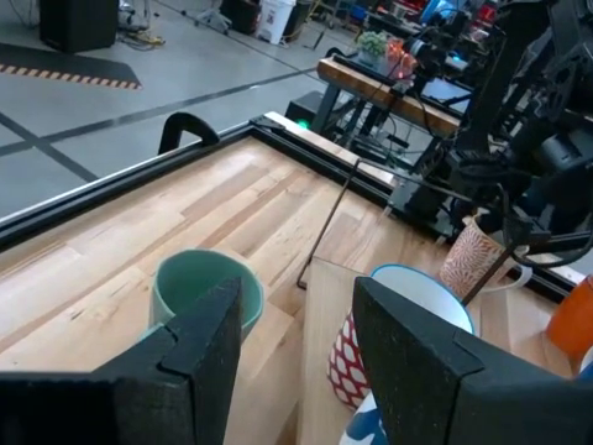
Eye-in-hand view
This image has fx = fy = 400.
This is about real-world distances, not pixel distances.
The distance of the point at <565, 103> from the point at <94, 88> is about 299cm.
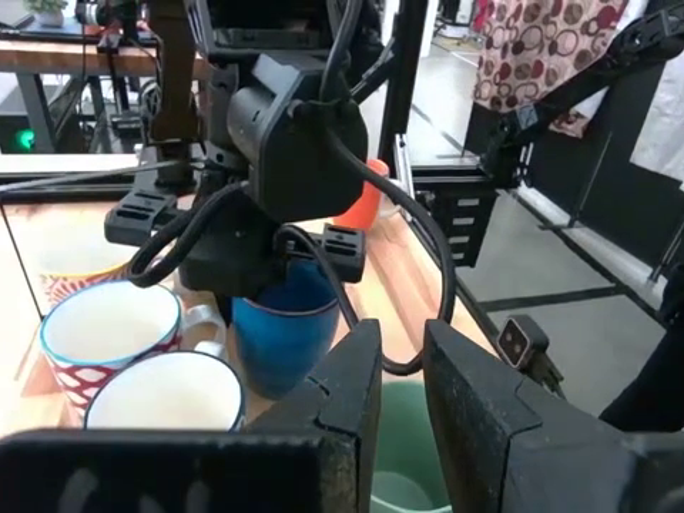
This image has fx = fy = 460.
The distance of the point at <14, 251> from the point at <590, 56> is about 261cm.
